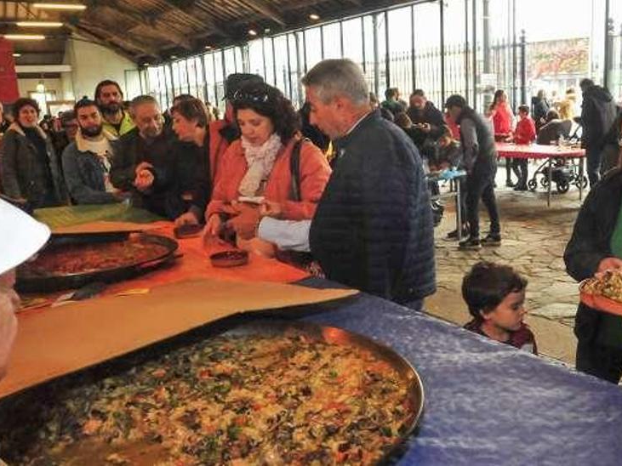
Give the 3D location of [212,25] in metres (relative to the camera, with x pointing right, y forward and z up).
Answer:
(-2.82, 18.64, 6.04)

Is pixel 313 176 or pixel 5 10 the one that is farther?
pixel 5 10

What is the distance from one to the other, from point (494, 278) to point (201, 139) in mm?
2458

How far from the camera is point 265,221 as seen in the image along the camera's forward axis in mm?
2804

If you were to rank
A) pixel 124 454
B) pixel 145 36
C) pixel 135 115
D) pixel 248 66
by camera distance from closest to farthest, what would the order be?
pixel 124 454
pixel 135 115
pixel 248 66
pixel 145 36

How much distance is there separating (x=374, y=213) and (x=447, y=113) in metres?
5.90

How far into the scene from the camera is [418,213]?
102 inches

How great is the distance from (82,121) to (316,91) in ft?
11.9

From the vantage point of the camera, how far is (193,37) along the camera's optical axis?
69.7ft

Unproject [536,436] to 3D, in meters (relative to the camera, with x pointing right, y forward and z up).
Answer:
(0.43, 1.14, -0.39)

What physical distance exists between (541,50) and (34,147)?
13562 mm

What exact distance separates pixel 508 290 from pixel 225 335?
4.27 ft

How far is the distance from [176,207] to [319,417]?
3136 millimetres

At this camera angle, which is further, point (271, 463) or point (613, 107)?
point (613, 107)

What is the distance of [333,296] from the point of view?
1860 mm

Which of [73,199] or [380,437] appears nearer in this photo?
[380,437]

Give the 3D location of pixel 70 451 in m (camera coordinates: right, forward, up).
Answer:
(-0.48, 1.34, -0.44)

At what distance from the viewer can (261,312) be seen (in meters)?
1.86

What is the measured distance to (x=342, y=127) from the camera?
8.58 ft

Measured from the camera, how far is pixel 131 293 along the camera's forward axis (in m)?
2.10

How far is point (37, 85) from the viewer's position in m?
26.9

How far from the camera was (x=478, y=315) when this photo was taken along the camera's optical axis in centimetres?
269

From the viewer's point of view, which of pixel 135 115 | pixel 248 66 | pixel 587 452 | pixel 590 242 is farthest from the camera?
pixel 248 66
